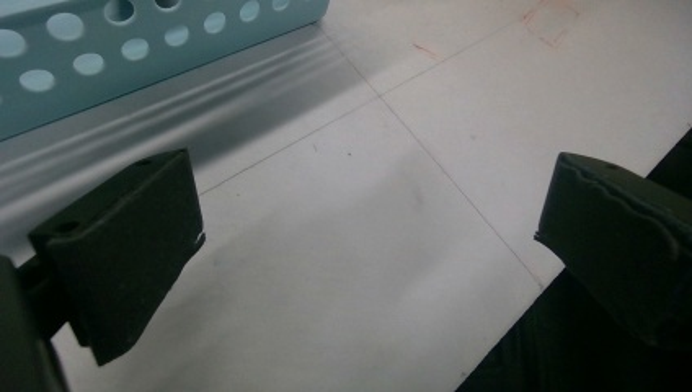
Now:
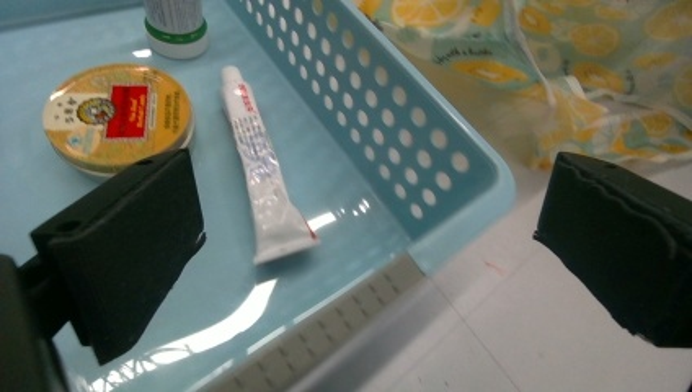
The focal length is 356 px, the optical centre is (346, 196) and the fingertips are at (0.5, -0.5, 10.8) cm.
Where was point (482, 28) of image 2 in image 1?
out of view
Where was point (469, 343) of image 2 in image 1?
[384, 119]
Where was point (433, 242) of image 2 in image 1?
out of view
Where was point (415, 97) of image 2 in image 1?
out of view
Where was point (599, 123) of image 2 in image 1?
out of view
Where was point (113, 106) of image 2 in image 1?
out of view
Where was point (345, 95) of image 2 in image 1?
out of view
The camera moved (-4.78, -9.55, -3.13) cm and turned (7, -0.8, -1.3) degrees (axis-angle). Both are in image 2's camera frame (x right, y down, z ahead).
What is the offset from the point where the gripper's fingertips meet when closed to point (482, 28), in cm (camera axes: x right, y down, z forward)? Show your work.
Match in image 1: out of view, so can't triangulate
Depth by eye ~ 23.2 cm
Right of the camera = (x - centre x) * depth / focal length = (482 - 346) * 23.2 / 356 = 8.9 cm
Down from the camera = (y - centre y) * depth / focal length = (28 - 196) * 23.2 / 356 = -10.9 cm
Offset = (right, down, depth) - fingertips = (8.9, -10.9, 23.2) - (0.5, -0.5, 10.8) = (8.4, -10.4, 12.4) cm
Between the fingers? no
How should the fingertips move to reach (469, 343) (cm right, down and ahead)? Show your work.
Match in image 1: (384, 119)
Lens distortion: small
Without the rotation = (384, 119) rotated by (-7, 0.8, 1.3) degrees = (390, 164)
Parallax in y = 164 - 343 = -179 px
Pixels from centre = 164 - 196 = -32 px
Depth = (focal length * move down - pixels from centre * move ahead) / parallax = (356 * (-9.55) - (-32) * (-3.13)) / (-179) = (-3399.8 - 100.16) / (-179) = -3499.96 / (-179) = 19.6 cm
Right of the camera = (x - centre x) * depth / focal length = (469 - 346) * 19.6 / 356 = 6.8 cm
Down from the camera = (y - centre y) * depth / focal length = (343 - 196) * 19.6 / 356 = 8.1 cm
Offset = (right, down, depth) - fingertips = (6.8, 8.1, 19.6) - (0.5, -0.5, 10.8) = (6.3, 8.6, 8.8) cm
Between the fingers? no
